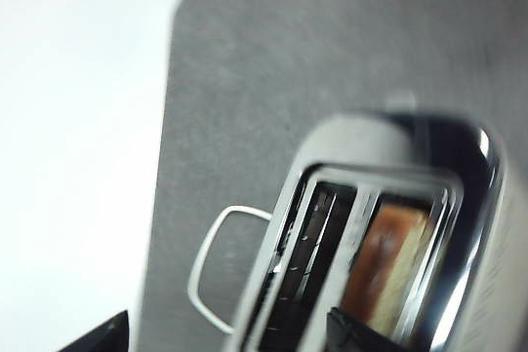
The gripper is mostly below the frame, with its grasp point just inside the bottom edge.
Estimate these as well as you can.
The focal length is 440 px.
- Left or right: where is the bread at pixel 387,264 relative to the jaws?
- right
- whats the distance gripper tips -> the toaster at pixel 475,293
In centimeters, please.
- 19.5 centimetres
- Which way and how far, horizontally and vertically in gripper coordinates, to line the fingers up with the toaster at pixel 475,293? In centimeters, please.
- right 14.1 centimetres, then down 5.1 centimetres
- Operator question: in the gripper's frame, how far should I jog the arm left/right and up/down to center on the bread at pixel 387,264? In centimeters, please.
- right 9.8 centimetres, then down 4.3 centimetres
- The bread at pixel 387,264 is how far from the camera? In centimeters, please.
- 27.6 centimetres
